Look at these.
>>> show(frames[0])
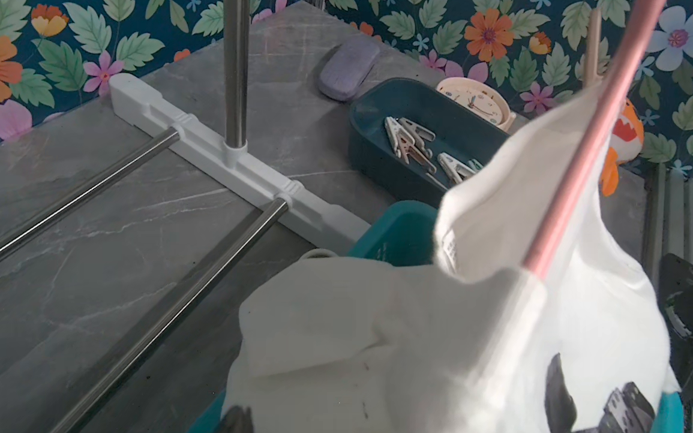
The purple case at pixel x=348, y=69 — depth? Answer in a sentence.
The depth is 0.621 m.
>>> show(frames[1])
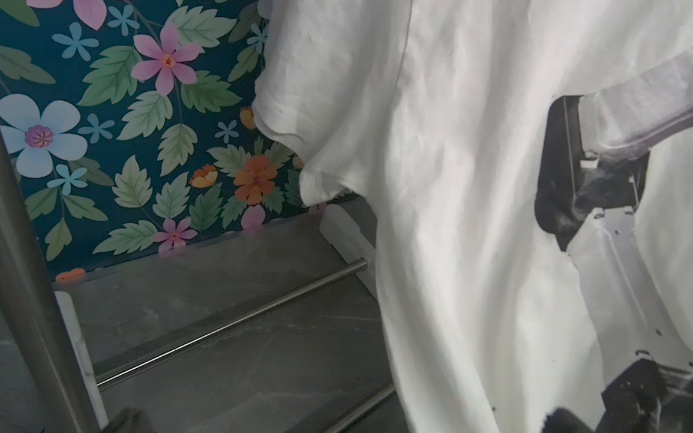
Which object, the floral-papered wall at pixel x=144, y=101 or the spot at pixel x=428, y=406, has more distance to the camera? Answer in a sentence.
The floral-papered wall at pixel x=144, y=101 is more distant.
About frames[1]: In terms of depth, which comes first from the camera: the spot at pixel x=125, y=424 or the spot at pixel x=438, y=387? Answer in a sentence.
Pretty sure it's the spot at pixel x=125, y=424.
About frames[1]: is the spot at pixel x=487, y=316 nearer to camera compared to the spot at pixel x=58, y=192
Yes
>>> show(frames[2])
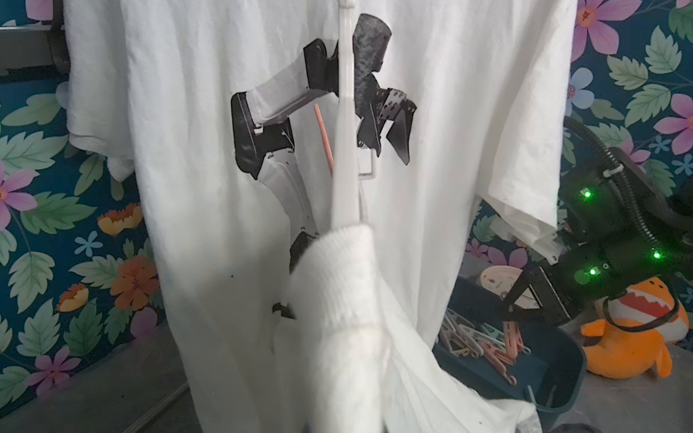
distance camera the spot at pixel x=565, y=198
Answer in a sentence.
The depth is 0.406 m.
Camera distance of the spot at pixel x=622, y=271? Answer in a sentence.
Its depth is about 0.392 m.
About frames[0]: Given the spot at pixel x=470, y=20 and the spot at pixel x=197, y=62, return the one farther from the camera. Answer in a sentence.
The farther one is the spot at pixel x=470, y=20.
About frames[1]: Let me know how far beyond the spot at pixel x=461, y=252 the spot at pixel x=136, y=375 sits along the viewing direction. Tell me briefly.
Looks like 0.201 m.
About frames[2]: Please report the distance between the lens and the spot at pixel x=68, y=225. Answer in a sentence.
The depth is 0.496 m.
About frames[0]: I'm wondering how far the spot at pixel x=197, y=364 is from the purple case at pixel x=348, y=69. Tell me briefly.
Straight line: 0.449 m.
